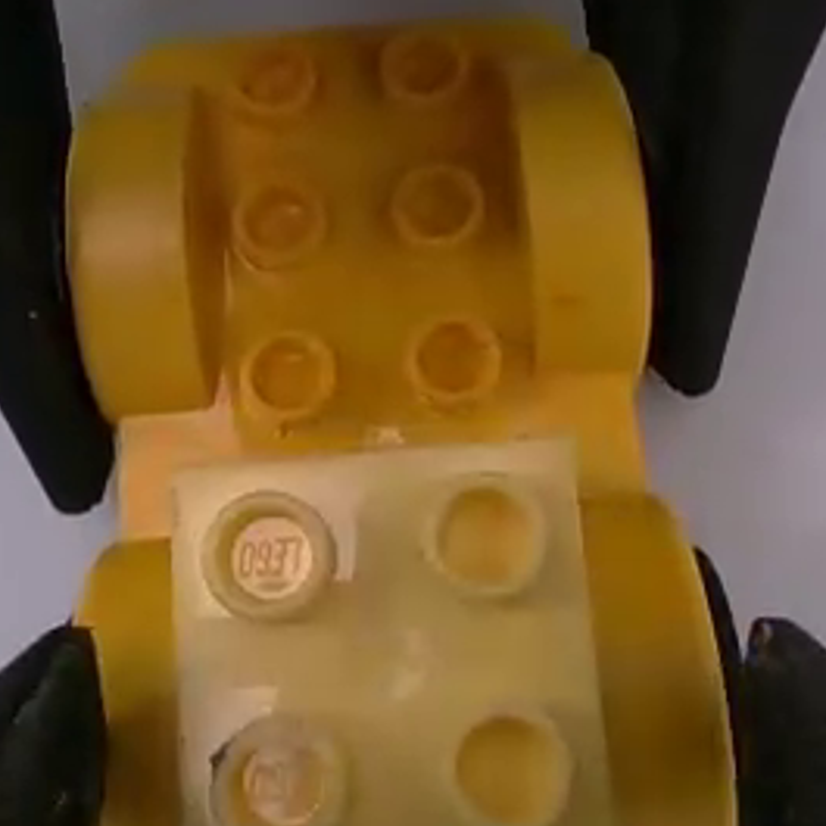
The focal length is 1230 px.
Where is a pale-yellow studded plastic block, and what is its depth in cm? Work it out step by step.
Position in the image: (397, 799)
Edge pixels: (179, 732), (599, 706)
Size in the image = sqrt((599 - 179)**2 + (732 - 706)**2) = 421 px
True size ~ 3.2 cm
Depth = focal length * true size / size in the image = 1230 * 3.2 / 421 = 9.3 cm
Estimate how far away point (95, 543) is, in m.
0.136
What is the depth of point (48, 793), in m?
0.081
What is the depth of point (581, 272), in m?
0.113
